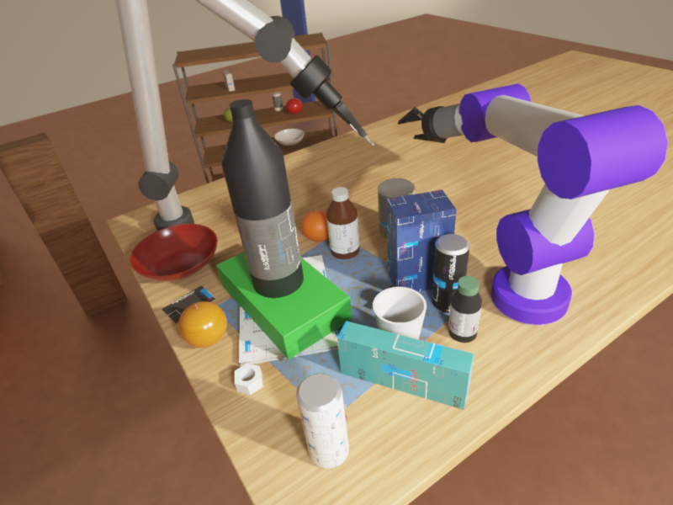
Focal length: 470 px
### is the box at <405, 364> further away than 1000 mm from cam
no

### In three-dimensional space, how far apart are the point at <163, 204> and the point at <548, 272>, in millimetres? Tell me briefly.
Around 769 mm, point to point.

### Is it the case that the bottle at <342, 225> lies farther from the camera than the can at <448, 268>?
yes

### Which would the camera see as farther away: the point at <14, 393> or the cup at <400, 311>? Tell me briefly.
That's the point at <14, 393>.

### Is the point at <324, 481> at a shallower depth than the point at <548, 272>?
yes

### How far is the point at <524, 351> from me, looking through this camera, in millimetres? Tell me briefly.
I'd estimate 727 mm.

### Does the point at <163, 204> fall at a range of less than 520 mm from the camera?
no

### Measured from the camera, is the point at <182, 261> farther than the point at <566, 244>?
yes

